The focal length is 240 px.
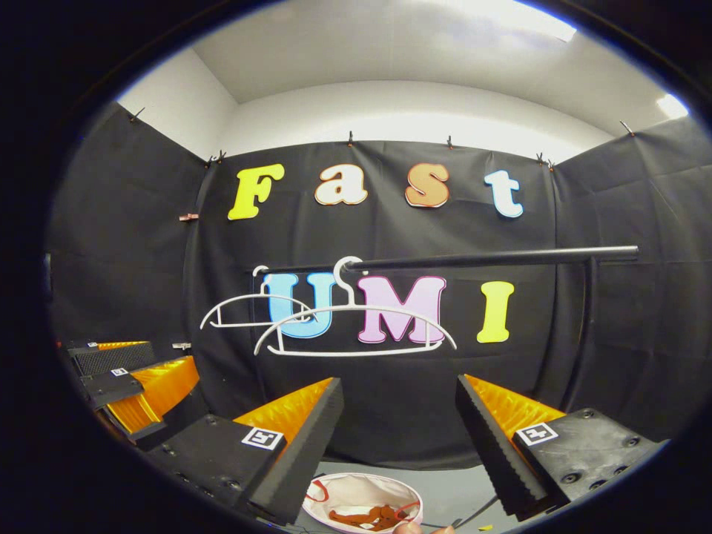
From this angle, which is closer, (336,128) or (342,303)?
(342,303)

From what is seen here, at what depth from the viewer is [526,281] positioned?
0.846m

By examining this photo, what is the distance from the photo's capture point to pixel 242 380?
0.946 m

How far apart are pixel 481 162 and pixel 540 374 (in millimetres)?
1259

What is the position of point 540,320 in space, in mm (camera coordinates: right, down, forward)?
(815, 272, 806)

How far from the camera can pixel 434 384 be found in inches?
32.01

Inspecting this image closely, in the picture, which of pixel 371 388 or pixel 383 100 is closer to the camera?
pixel 371 388

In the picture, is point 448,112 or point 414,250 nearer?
point 414,250

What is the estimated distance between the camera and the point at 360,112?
52.20 inches

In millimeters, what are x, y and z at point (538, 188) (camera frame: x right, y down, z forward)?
(966, -511, 948)

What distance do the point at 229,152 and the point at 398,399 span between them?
1794 millimetres

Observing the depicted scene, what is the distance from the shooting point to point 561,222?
894 millimetres

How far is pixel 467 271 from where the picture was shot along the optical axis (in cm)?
88.0

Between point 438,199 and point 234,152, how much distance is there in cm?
126.4

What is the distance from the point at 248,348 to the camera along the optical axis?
96.2 cm

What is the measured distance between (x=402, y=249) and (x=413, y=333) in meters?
0.376

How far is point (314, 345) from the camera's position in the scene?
2.884 feet
